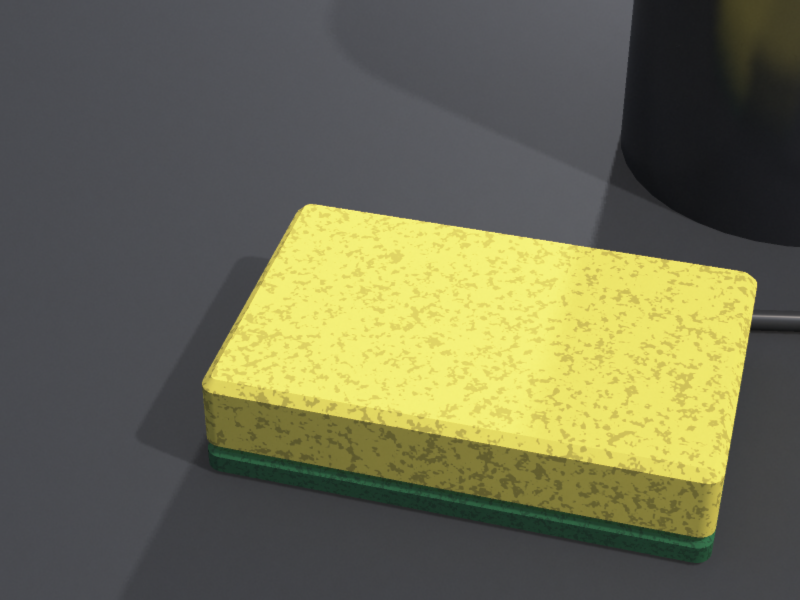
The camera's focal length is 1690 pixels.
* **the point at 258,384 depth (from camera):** 333mm
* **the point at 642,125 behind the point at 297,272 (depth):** 62mm
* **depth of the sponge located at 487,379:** 335mm
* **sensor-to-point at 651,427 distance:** 323mm
